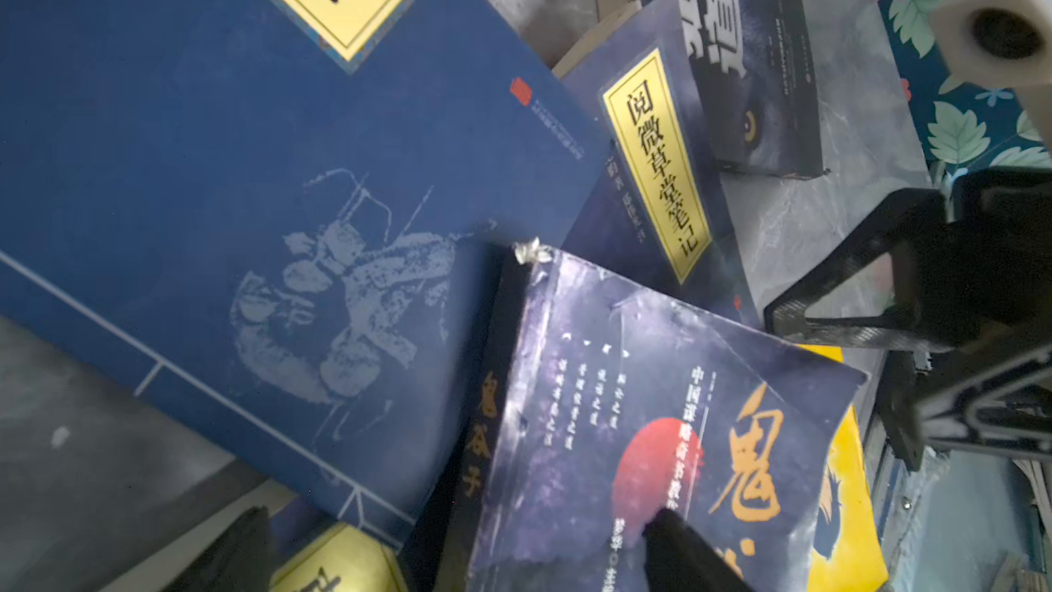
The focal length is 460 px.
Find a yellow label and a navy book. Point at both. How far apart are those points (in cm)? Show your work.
Yellow label: pixel (637, 102), depth ≈ 18.0 cm
Navy book: pixel (195, 116), depth ≈ 10.0 cm
Gap in the image plane ≈ 12.9 cm
Depth gap = 18.0 − 10.0 = 8.0 cm
Total distance = √(gap in the image plane² + depth gap²) = √(12.9² + 8.0²) = 15.2 cm
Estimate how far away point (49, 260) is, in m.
0.087
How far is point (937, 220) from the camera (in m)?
0.182
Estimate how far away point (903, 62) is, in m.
0.568
